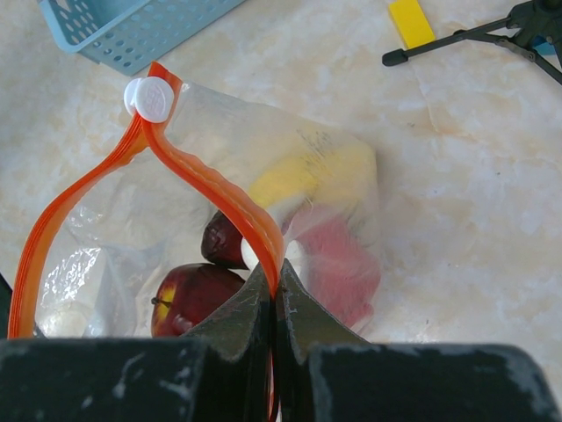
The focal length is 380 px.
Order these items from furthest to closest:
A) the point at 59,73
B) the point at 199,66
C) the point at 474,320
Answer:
the point at 59,73 → the point at 199,66 → the point at 474,320

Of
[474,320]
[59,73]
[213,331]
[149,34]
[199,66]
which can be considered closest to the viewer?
[213,331]

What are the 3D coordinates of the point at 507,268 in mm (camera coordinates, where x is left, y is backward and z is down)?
(-198, -326, 50)

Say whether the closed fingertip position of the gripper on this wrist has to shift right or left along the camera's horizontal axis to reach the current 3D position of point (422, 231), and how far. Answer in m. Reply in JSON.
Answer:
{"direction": "right", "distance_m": 0.132}

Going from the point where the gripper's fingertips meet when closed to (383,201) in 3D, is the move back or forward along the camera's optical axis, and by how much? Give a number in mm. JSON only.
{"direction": "forward", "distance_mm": 205}

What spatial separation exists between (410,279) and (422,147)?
0.398 feet

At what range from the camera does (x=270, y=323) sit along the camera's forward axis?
0.336 ft

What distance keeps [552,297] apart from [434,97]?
20.3 cm

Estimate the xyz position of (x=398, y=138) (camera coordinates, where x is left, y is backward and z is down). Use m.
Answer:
(-0.110, -0.354, -0.068)

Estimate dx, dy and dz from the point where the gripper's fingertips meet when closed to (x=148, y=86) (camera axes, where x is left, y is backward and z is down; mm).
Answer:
(43, 18, -64)

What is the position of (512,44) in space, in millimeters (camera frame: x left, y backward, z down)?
(-198, -320, -142)

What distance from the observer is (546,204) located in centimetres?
32.3

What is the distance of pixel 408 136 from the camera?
352 mm

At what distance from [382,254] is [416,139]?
4.37 inches

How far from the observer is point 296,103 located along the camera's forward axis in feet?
1.24

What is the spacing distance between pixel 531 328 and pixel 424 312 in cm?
8.8

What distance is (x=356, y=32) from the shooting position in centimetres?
36.9

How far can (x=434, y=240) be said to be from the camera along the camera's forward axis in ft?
1.12

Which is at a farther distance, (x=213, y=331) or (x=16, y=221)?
(x=16, y=221)

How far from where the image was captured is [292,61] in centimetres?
38.2

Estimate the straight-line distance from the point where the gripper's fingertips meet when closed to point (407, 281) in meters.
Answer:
0.23

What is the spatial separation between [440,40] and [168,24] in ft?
0.82

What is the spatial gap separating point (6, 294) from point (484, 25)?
1.842 feet

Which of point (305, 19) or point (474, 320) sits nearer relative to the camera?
point (474, 320)

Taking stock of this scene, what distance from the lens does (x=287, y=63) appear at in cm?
38.3

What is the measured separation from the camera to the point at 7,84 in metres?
0.46
